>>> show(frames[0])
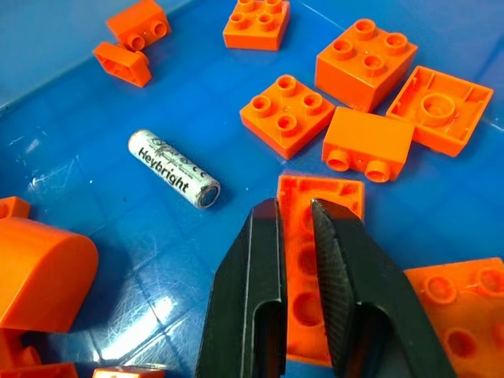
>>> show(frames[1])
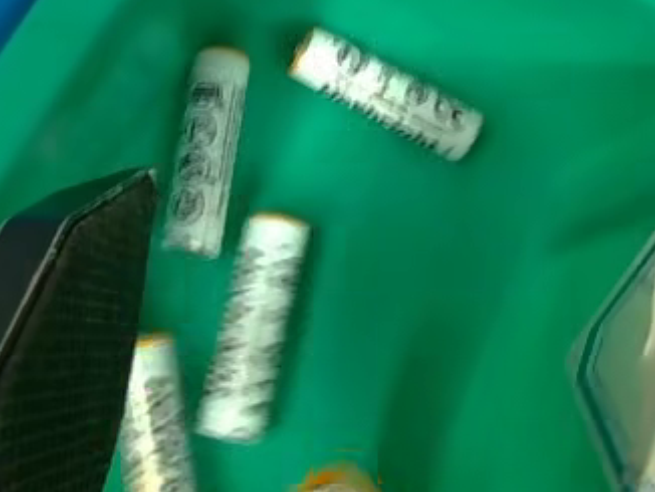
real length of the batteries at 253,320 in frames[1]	5 centimetres
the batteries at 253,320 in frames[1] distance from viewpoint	18 centimetres
